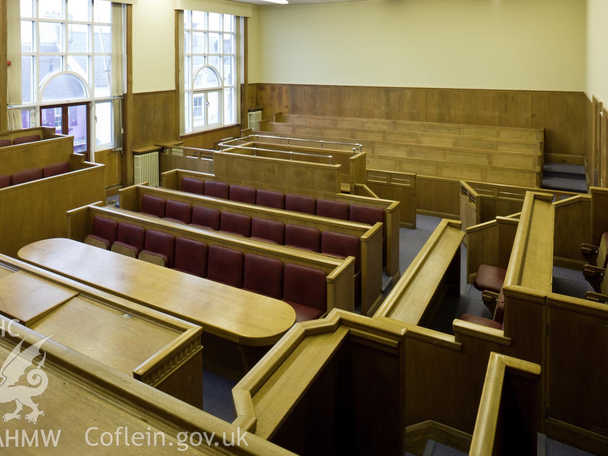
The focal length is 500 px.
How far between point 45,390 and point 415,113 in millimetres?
8412

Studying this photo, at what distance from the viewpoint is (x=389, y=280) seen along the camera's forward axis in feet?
14.2

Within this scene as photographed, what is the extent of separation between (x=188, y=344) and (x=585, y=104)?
301 inches

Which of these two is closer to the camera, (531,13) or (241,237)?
(241,237)

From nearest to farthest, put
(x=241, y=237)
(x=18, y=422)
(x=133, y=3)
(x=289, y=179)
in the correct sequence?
1. (x=18, y=422)
2. (x=241, y=237)
3. (x=289, y=179)
4. (x=133, y=3)

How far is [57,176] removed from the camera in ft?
15.3

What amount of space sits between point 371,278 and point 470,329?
1543 millimetres

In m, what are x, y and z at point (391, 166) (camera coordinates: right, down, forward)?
(1.21, -0.86, 6.92)

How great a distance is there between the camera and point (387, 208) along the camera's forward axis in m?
4.34

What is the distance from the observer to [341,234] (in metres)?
3.71

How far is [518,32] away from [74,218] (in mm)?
6990

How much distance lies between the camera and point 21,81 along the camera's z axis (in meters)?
5.90

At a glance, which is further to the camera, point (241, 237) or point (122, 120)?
point (122, 120)

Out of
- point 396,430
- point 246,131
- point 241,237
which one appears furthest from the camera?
point 246,131

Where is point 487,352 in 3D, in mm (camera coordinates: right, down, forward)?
(806, 549, 2191)

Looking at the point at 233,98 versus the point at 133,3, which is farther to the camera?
the point at 233,98

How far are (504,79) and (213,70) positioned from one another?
16.4ft

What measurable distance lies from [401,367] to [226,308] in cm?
112

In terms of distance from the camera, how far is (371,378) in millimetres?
1599

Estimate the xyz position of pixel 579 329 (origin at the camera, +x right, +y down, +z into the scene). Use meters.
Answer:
(1.16, 0.43, 2.11)

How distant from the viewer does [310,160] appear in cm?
632

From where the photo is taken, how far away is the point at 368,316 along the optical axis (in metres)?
3.75

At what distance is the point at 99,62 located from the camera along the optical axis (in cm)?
691
